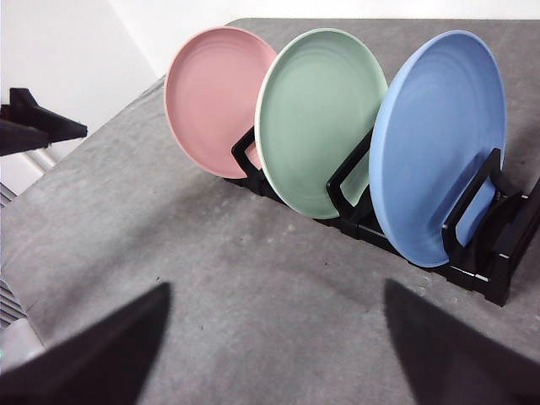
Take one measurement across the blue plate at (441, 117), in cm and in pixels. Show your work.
True size ~ 18.6 cm
Edge pixels: (386, 235), (485, 45)
Size in pixels = sqrt((485 - 386)**2 + (235 - 45)**2) = 214 px
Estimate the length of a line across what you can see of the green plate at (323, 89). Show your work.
True size ~ 18.6 cm
Edge pixels: (281, 197), (345, 32)
Size in pixels = sqrt((345 - 281)**2 + (197 - 32)**2) = 177 px
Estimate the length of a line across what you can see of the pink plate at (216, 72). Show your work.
True size ~ 18.5 cm
Edge pixels: (196, 163), (230, 27)
Size in pixels = sqrt((230 - 196)**2 + (163 - 27)**2) = 140 px
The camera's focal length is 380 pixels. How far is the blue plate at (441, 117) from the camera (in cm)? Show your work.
Distance = focal length * true size / size in pixels = 380 * 18.6 / 214 = 33.0 cm
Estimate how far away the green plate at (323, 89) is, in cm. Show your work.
Distance = focal length * true size / size in pixels = 380 * 18.6 / 177 = 39.9 cm
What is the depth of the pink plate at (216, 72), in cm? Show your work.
Distance = focal length * true size / size in pixels = 380 * 18.5 / 140 = 50.2 cm
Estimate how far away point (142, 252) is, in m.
0.547
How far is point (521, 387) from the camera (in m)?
0.066
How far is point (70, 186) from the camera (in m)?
0.741
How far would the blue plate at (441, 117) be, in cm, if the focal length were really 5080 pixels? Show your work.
Distance = focal length * true size / size in pixels = 5080 * 18.6 / 214 = 441.5 cm
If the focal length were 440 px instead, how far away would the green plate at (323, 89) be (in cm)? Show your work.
Distance = focal length * true size / size in pixels = 440 * 18.6 / 177 = 46.2 cm
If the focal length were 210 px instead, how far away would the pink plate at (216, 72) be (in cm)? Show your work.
Distance = focal length * true size / size in pixels = 210 * 18.5 / 140 = 27.8 cm
